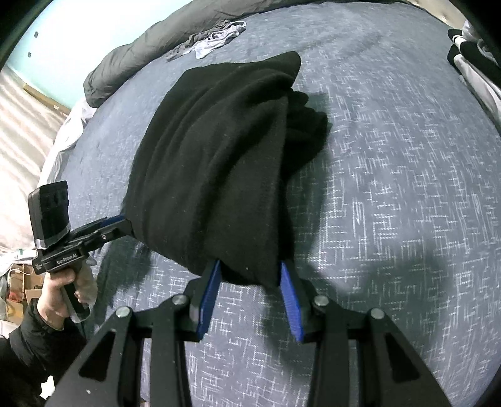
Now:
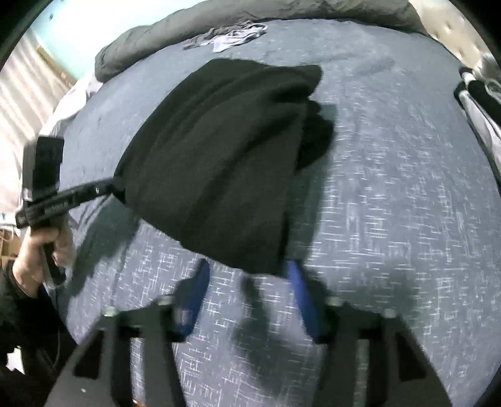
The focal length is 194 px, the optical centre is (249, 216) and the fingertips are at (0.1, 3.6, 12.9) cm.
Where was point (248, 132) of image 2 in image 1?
[232, 140]
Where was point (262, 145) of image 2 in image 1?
[248, 152]
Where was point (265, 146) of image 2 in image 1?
[250, 152]
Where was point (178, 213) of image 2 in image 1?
[180, 236]
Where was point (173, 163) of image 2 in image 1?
[169, 183]
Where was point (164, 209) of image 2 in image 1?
[168, 233]
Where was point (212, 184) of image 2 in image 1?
[206, 202]
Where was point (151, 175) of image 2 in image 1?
[152, 199]
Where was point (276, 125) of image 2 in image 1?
[259, 126]
